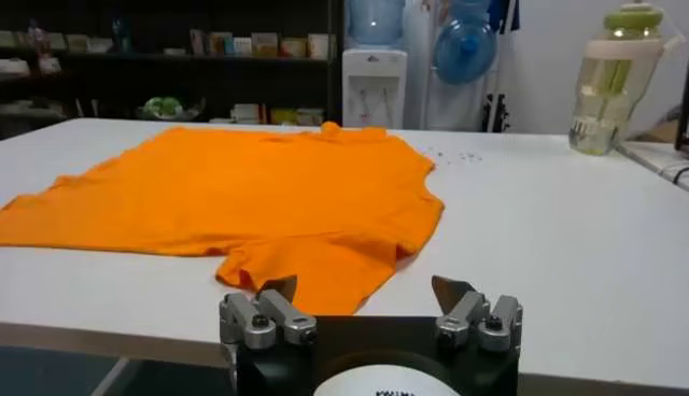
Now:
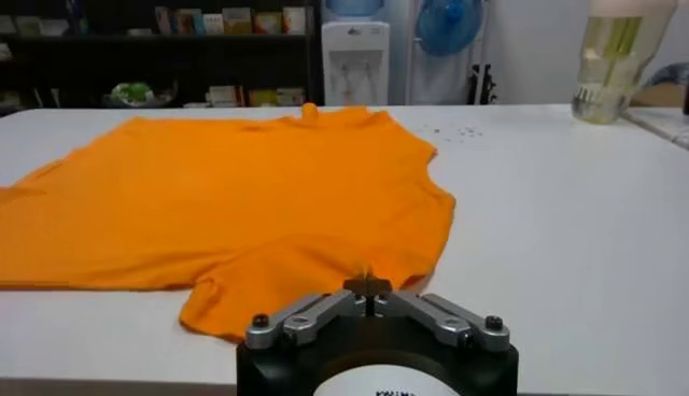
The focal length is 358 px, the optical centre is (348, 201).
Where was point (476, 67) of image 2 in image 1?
[490, 96]
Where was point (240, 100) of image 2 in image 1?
[262, 118]
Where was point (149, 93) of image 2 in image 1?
[178, 107]
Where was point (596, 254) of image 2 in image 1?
[568, 265]
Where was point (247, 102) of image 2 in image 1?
[268, 120]
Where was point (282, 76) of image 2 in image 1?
[304, 97]
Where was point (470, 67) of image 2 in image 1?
[485, 96]
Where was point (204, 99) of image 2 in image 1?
[228, 115]
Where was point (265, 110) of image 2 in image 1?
[286, 127]
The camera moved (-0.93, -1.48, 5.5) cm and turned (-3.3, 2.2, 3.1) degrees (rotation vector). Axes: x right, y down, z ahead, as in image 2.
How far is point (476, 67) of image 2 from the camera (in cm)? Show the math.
Match in image 1: (490, 96)
Lens distortion: small
Without the rotation = (490, 96) rotated by (3.3, -2.2, -3.1) degrees = (470, 68)
Parallax in x = 470 - 476 = -6 px, too small to triangulate
Depth ≈ 179.8 cm
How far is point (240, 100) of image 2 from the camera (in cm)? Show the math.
Match in image 1: (262, 118)
Lens distortion: small
Without the rotation = (262, 118) rotated by (3.3, -2.2, -3.1) degrees = (241, 100)
Parallax in x = 241 - 240 = 1 px, too small to triangulate
Depth ≈ 194.7 cm
